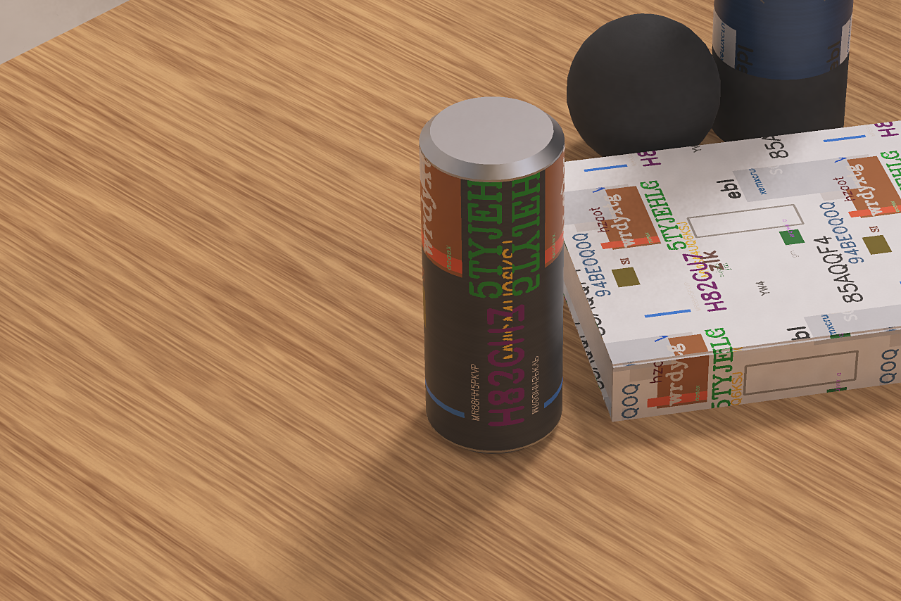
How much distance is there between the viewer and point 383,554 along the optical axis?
109.9cm

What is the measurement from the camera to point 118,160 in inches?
51.65

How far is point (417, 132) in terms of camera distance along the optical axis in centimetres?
132.6

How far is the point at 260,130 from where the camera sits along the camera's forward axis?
1.33 meters

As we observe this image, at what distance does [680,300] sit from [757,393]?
0.05 metres

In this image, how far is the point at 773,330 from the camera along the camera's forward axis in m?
1.16

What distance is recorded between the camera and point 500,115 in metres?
1.09

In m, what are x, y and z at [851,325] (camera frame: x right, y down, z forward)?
(0.156, 0.010, 1.161)

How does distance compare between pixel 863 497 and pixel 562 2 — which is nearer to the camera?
pixel 863 497

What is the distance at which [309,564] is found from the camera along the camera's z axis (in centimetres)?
109.5

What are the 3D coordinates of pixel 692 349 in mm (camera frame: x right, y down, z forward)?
(93, 19, 1150)

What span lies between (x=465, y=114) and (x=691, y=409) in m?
0.16

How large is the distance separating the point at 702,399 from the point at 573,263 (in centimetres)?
8.1

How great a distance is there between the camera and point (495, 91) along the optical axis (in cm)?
135.2

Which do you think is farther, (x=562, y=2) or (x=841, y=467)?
(x=562, y=2)

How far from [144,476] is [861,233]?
1.010 ft

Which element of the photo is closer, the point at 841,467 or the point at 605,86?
the point at 841,467
